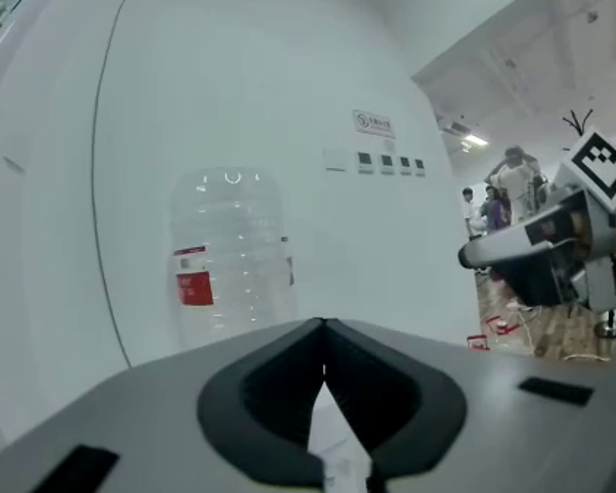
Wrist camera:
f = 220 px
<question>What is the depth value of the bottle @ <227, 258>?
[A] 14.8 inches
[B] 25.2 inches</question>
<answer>[A] 14.8 inches</answer>
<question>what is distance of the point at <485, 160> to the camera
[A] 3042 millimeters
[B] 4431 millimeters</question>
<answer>[B] 4431 millimeters</answer>
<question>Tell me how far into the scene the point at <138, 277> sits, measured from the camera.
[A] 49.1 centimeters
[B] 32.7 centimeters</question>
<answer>[A] 49.1 centimeters</answer>
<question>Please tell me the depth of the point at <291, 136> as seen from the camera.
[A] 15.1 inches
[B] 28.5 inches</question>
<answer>[B] 28.5 inches</answer>
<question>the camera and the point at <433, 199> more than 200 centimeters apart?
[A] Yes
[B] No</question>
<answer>[B] No</answer>
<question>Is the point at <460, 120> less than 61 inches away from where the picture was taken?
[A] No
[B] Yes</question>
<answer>[A] No</answer>
